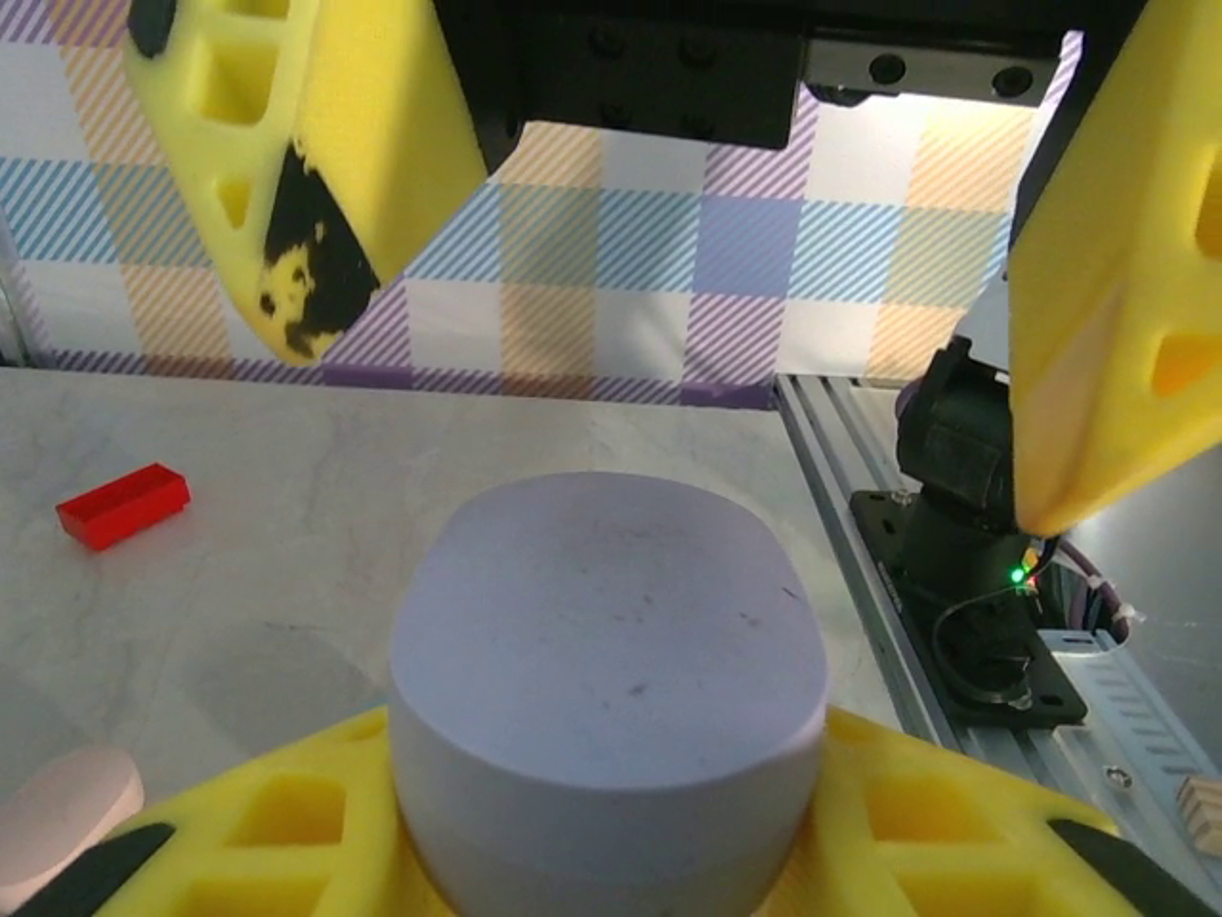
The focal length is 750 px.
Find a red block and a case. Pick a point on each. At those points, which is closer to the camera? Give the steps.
Red block: pixel (123, 507), depth ≈ 44.8 cm
Case: pixel (611, 688), depth ≈ 5.9 cm
Compare the depths: 5.9 < 44.8
Answer: case
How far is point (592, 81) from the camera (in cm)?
13.3
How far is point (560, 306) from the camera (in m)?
0.70
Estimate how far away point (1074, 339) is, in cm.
7.4
